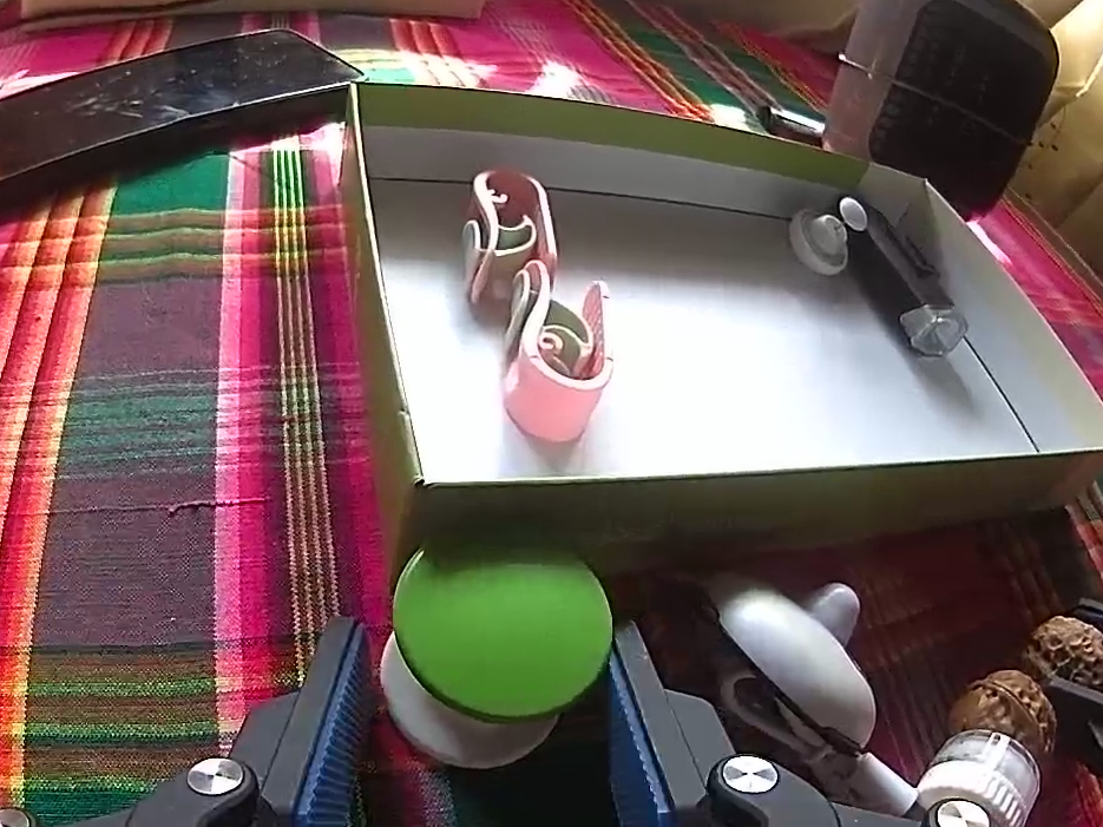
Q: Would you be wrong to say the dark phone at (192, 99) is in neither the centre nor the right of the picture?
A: no
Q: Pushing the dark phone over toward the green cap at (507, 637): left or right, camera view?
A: right
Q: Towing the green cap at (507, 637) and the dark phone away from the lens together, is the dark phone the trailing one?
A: no
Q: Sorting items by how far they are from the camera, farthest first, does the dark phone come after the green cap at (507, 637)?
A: no
